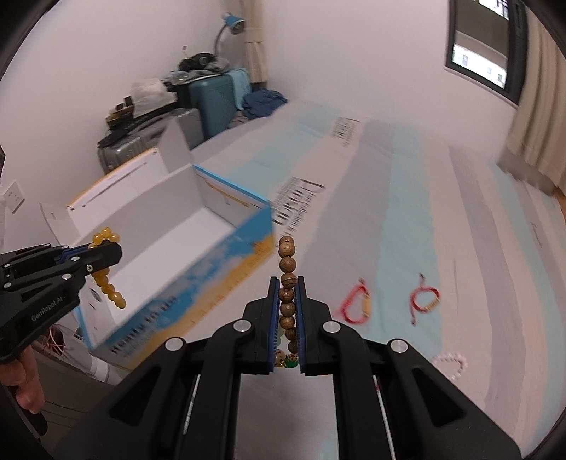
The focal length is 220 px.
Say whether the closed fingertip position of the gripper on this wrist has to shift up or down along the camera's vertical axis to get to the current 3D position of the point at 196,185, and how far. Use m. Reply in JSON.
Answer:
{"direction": "up", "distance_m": 0.137}

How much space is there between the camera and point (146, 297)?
0.327 m

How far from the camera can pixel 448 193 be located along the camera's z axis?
0.605m

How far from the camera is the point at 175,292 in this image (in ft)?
0.787

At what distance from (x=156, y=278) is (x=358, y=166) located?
671 millimetres

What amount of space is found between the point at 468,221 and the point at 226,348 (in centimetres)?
74.1

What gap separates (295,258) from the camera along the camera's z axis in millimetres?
410

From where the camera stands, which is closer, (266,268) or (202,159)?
(266,268)

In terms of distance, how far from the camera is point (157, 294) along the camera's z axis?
0.214m

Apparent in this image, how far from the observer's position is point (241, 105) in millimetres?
1001

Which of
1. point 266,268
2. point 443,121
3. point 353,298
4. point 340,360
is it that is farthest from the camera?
point 443,121

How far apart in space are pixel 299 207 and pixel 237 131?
57.7 cm

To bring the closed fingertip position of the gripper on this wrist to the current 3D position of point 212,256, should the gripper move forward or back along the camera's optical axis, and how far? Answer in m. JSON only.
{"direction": "forward", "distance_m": 0.140}

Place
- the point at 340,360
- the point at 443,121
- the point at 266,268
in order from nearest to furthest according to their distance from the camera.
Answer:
the point at 340,360, the point at 266,268, the point at 443,121

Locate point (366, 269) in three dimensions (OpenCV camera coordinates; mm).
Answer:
(148, 74, 393)

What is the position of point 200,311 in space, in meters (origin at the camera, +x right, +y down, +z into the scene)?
(-0.137, 0.126, 0.302)

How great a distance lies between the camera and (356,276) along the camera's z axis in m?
0.382

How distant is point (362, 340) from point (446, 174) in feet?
2.971

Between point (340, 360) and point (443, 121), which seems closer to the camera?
point (340, 360)

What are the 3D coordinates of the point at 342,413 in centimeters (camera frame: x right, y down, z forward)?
(1.5, 4.9, 4.2)

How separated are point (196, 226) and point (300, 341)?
437 mm

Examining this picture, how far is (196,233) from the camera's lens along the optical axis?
440mm

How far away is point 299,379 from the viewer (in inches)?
10.05

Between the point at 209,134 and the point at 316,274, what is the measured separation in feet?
2.813

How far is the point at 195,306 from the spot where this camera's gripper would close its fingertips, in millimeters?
222

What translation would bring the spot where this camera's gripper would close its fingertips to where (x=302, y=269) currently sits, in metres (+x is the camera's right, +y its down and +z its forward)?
(0.025, 0.033, 0.262)

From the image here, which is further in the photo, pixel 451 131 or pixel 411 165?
pixel 451 131
